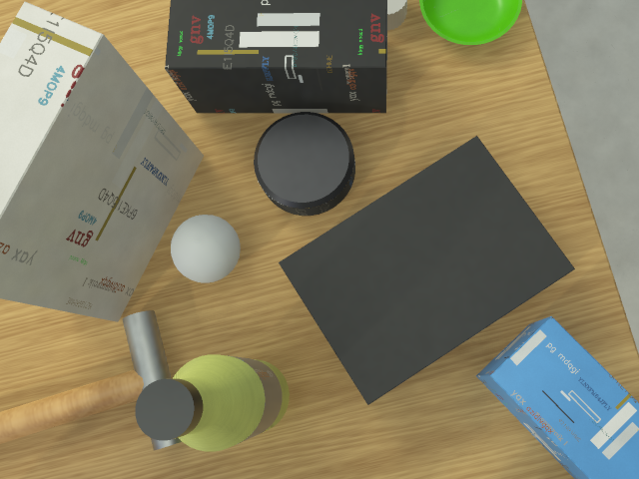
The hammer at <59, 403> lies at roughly 554 millimeters from the camera.
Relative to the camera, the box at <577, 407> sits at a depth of 464 millimeters.
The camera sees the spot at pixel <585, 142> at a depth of 1352 millimeters.
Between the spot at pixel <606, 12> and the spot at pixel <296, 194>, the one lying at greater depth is the spot at pixel <606, 12>.
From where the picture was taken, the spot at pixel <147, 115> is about 484 millimeters away.
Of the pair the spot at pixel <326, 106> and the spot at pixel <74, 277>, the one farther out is the spot at pixel <326, 106>.
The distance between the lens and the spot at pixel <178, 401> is 340 millimeters.
